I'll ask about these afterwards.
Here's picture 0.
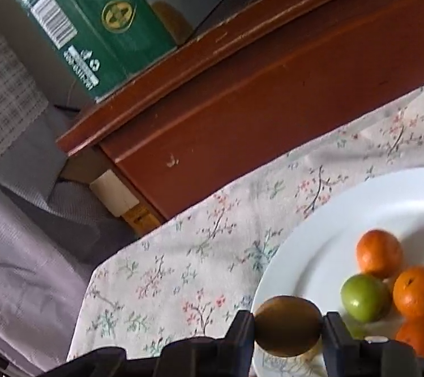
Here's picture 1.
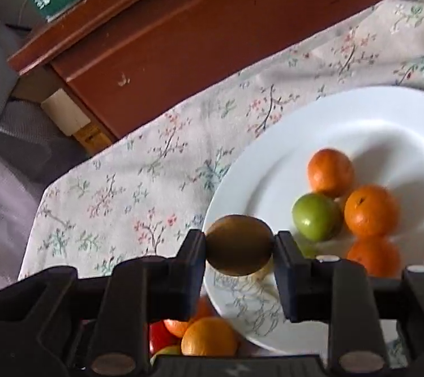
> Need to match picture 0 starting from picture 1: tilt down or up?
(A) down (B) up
(B) up
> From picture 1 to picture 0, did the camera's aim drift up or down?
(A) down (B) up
(B) up
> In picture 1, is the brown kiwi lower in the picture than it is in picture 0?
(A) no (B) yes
(A) no
